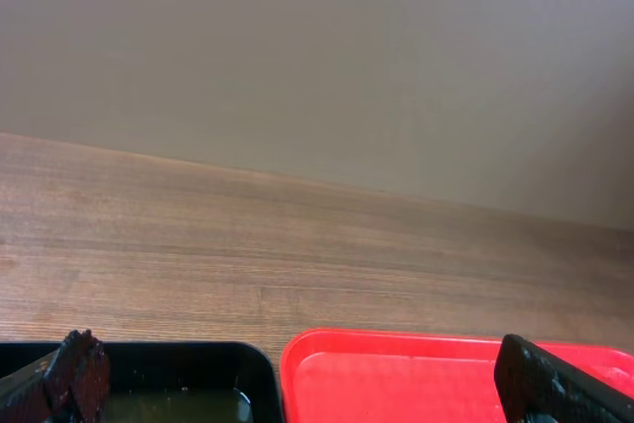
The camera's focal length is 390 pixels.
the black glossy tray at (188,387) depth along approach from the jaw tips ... 4.7 in.
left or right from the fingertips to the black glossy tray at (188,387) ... Left.
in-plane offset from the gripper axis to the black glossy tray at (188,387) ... Left by 3.0 in / down by 5.9 in.
